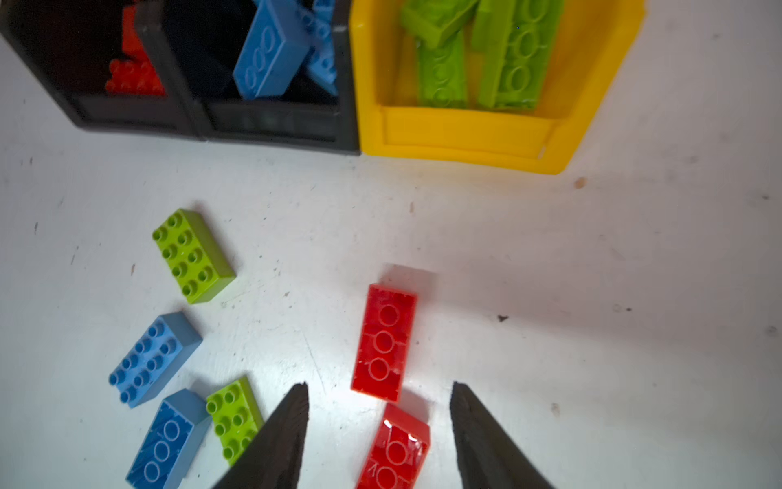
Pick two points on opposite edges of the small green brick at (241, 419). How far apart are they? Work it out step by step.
Physical span: about 3.5 cm
Edge pixels: (214, 429), (260, 413)
Span in pixels = sqrt((260 - 214)^2 + (429 - 413)^2) = 49 px
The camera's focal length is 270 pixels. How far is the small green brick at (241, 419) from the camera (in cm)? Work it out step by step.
Depth = focal length * physical span / span in pixels = 270 * 3.5 / 49 = 19.3 cm
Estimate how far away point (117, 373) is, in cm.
21.0
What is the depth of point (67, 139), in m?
0.265
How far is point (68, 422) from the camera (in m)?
0.242
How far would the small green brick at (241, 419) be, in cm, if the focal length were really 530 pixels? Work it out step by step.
Depth = focal length * physical span / span in pixels = 530 * 3.5 / 49 = 37.9 cm
